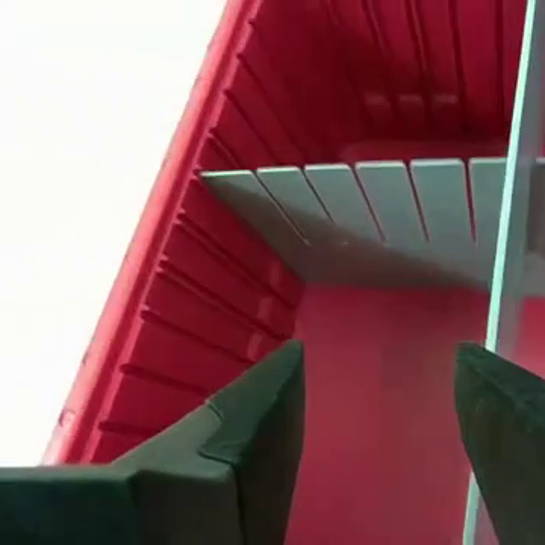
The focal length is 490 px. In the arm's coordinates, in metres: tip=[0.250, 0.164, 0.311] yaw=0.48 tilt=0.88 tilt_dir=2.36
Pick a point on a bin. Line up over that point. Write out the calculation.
Bin: pixel (467, 171)
Where the gripper would land: (487, 475)
Error right in the image ≈ 0.021 m (measured parallel to the ground, though from here the point appears left of the landing spot)
Error up in the image ≈ 0.131 m
Image right, in the arm's axes = (cos(yaw), sin(yaw)) = (cos(0.48), sin(0.48)) = (0.887, 0.462)
Image up, in the arm's axes = (-sin(yaw), cos(yaw)) = (-0.462, 0.887)
Move = error right * image right + error up * image up = 0.021 * (0.887, 0.462) + 0.131 * (-0.462, 0.887) = (-0.042, 0.126) m
Target = tip + move = (0.250, 0.164) + (-0.042, 0.126) = (0.208, 0.290) m
Distance to move = sqrt((-0.042)^2 + 0.126^2) = 0.133 m
Already lined up (within 0.02 m)? 0.133 >= 0.02, so no
